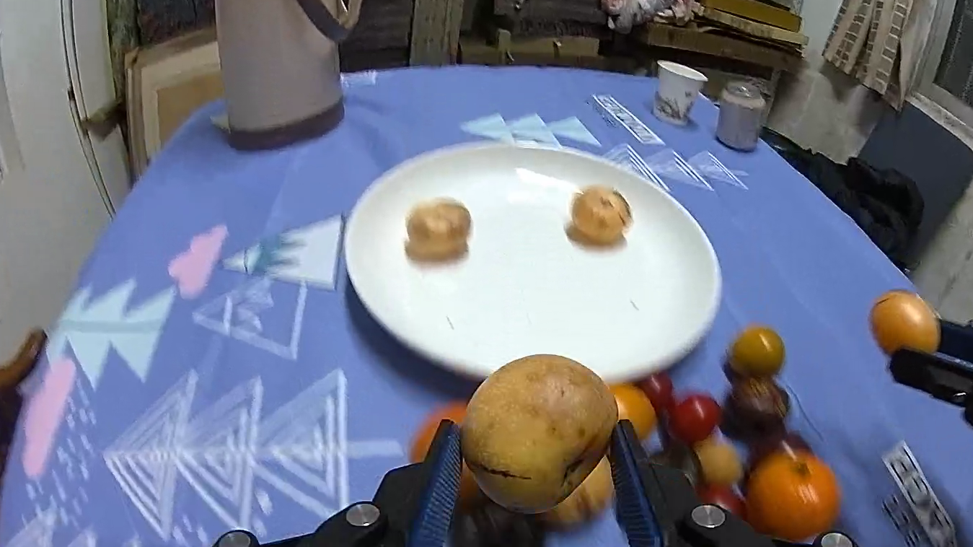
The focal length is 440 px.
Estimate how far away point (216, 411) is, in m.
0.202
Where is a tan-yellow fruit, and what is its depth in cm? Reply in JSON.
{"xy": [539, 431], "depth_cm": 10.6}
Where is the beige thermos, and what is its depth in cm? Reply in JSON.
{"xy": [276, 1], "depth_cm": 31.0}
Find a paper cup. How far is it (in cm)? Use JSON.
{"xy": [680, 92], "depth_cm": 55.3}
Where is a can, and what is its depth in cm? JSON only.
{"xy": [741, 117], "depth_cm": 52.3}
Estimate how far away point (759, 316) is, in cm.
31.6
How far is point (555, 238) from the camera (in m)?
0.335
